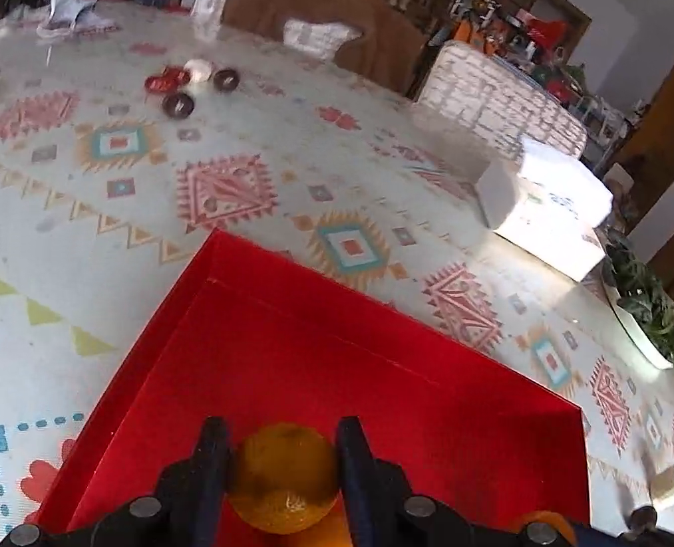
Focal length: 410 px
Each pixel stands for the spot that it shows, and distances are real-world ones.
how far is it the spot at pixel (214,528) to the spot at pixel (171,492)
Approx. 1.3 centimetres
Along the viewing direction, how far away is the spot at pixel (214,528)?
Approx. 7.7 centimetres
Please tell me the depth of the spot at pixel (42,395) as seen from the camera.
Approx. 13.1 centimetres
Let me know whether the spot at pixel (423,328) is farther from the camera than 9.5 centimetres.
Yes
